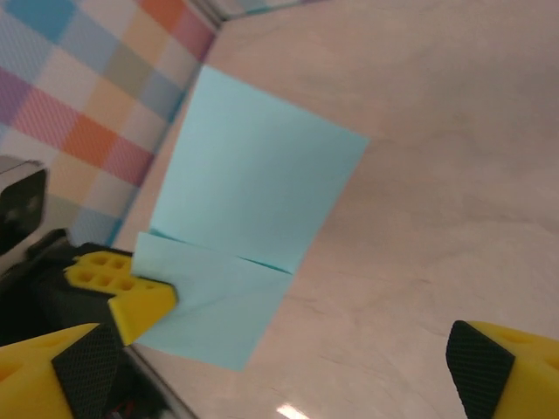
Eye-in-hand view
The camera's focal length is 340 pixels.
range to the sheet @ (253, 188) (centimeters) ... 19
measured distance the sheet @ (253, 188) to the spot at (375, 94) (centimeters) ... 36
the spot at (33, 33) to the spot at (220, 257) dist (centimeters) ... 67
